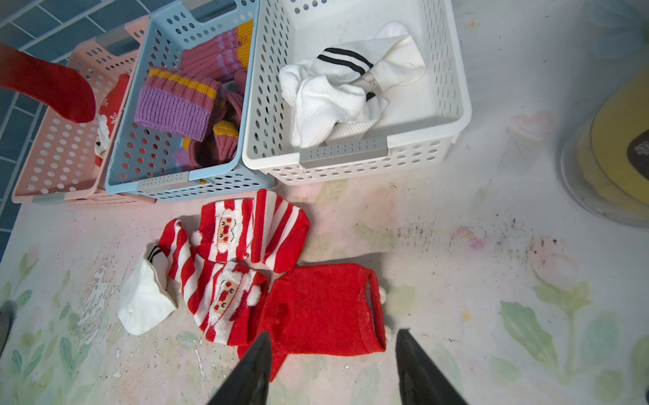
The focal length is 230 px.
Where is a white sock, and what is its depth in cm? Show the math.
Position in the image: (328, 104)
Opposite edges: (295, 109), (368, 118)
Size in pixels = sqrt((368 - 295)^2 + (118 - 109)^2) = 74 px
Real size ≈ 8.1 cm
Distance from the camera = focal length * real size / size in pixels = 230 * 8.1 / 74 = 25.2 cm
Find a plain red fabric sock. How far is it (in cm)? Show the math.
Position in the image: (316, 313)
Opposite edges: (257, 331), (380, 299)
Size in pixels = sqrt((380 - 257)^2 + (331 - 299)^2) = 127 px
Real size ≈ 13.2 cm
Distance from the camera = focal length * real size / size in pixels = 230 * 13.2 / 127 = 23.9 cm
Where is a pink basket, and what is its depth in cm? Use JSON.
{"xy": [62, 178], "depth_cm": 41.2}
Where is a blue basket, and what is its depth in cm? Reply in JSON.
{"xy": [170, 184], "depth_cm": 26.3}
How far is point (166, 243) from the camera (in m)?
0.345
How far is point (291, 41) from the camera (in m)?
0.365
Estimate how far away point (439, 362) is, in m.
0.212
